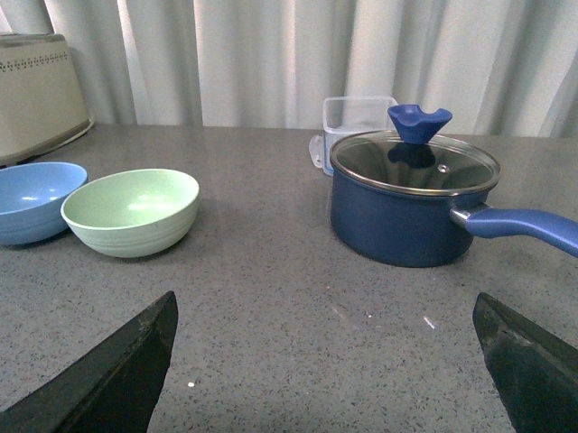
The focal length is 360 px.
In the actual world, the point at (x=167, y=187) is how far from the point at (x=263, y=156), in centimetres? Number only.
23.5
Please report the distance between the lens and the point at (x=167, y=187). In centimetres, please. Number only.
43.8
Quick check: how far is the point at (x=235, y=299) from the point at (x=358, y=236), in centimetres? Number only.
14.2
